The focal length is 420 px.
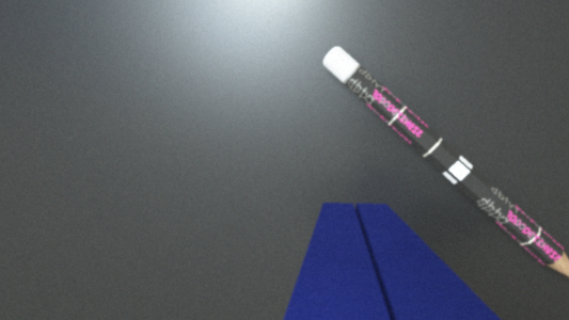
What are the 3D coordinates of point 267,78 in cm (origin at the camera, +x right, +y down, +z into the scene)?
(-0.7, -3.4, 17.4)

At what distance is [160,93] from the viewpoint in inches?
7.32

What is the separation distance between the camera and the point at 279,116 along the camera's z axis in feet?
0.57

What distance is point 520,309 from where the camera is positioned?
15.8 centimetres

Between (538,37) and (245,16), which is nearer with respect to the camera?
(538,37)

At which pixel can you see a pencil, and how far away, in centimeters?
(449, 162), 15.2 centimeters

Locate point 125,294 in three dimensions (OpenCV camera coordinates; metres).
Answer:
(-0.075, 0.064, 0.198)

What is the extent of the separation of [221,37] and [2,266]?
0.529ft

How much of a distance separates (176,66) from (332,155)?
7.8 cm

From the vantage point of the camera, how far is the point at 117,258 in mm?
197

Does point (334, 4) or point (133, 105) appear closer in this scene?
point (334, 4)

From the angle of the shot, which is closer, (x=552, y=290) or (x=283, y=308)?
(x=552, y=290)

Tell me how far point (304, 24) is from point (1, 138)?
0.16 meters

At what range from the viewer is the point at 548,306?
156mm

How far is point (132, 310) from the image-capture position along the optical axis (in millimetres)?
197

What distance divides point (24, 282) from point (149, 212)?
0.08m

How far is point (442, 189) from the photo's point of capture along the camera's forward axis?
0.16m

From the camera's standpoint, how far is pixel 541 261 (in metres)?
0.15
